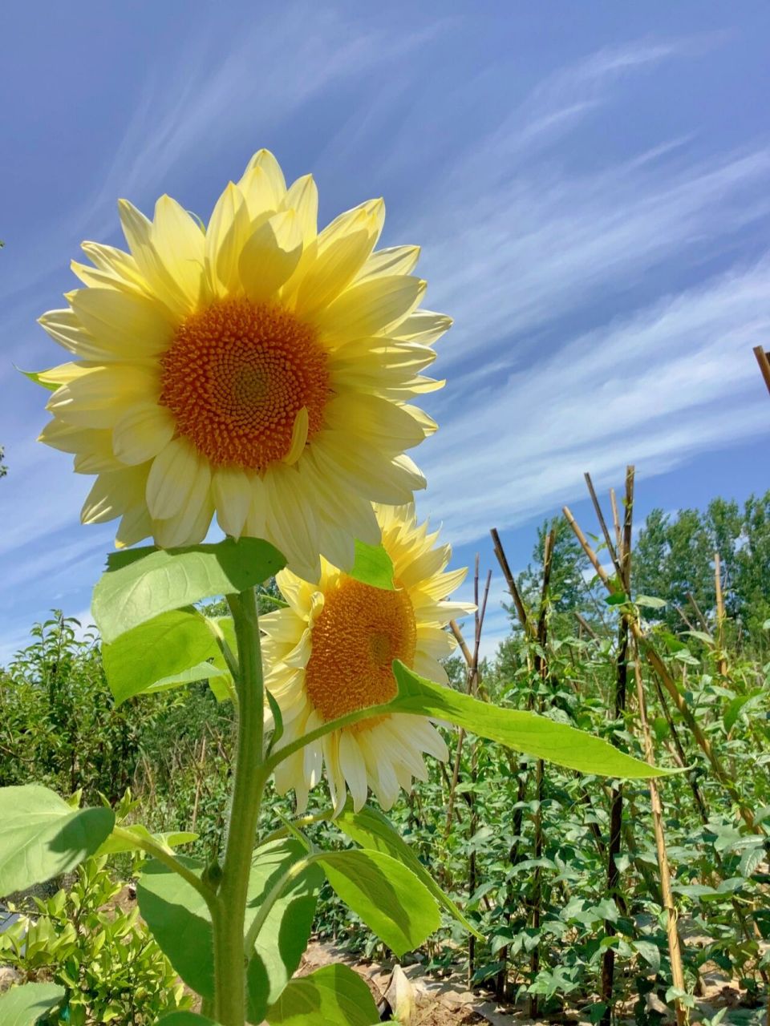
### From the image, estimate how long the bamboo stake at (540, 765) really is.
6.6 ft.

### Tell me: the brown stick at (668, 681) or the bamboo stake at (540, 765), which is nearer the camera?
The brown stick.

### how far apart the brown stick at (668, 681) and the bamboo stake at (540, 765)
3.7 ft.

